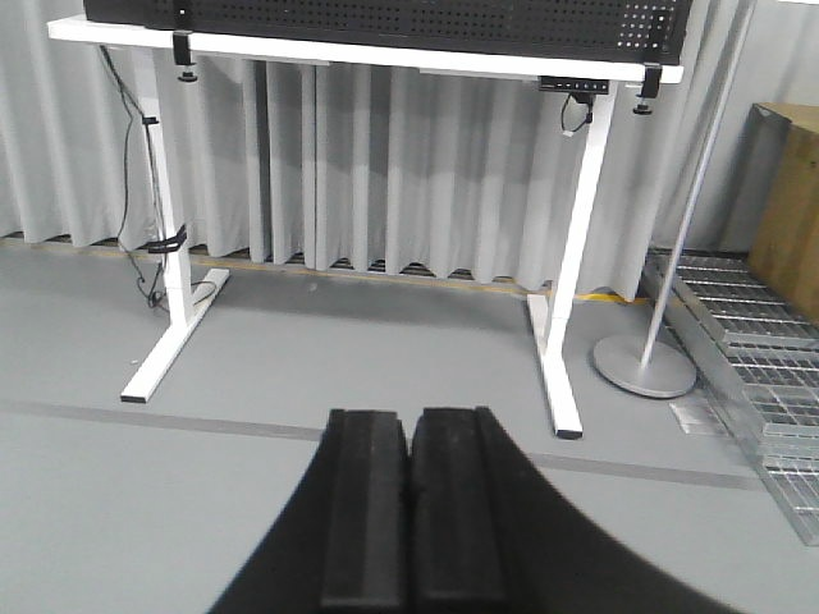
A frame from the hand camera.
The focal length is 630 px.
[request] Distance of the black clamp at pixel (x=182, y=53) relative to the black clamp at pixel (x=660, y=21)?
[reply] approximately 87.2 centimeters
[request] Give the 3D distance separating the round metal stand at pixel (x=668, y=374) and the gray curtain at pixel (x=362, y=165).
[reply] approximately 108.2 centimeters
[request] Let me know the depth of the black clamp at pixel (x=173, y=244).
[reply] approximately 165.8 centimeters
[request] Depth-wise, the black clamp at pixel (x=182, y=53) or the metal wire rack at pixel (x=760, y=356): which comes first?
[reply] the black clamp
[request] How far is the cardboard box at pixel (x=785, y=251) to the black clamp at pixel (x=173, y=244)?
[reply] approximately 166.8 centimeters
